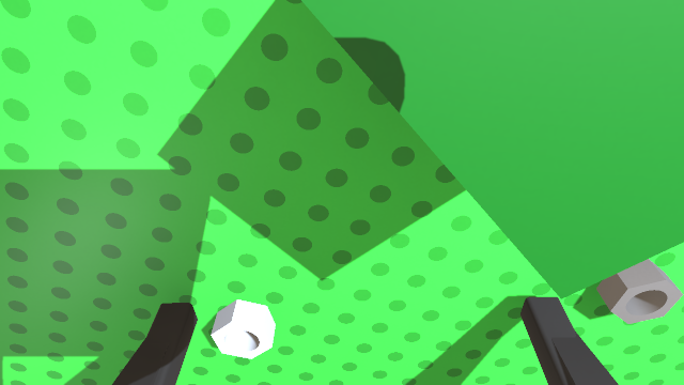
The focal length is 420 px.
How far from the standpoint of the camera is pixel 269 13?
81mm

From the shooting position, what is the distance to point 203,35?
83 mm

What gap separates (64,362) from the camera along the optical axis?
147mm

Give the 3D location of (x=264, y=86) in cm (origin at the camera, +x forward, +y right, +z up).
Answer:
(8.9, -1.6, 2.2)

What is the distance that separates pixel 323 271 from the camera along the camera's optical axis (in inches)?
4.78

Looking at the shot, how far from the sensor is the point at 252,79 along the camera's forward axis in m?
0.089

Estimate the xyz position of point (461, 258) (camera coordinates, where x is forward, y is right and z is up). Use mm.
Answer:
(118, 33, -18)

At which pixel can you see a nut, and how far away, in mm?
(247, 321), 123 mm

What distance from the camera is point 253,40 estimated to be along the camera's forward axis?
0.084 metres

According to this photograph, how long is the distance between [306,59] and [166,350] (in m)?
0.082

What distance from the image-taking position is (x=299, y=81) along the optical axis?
0.089 metres

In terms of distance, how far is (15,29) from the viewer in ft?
0.271
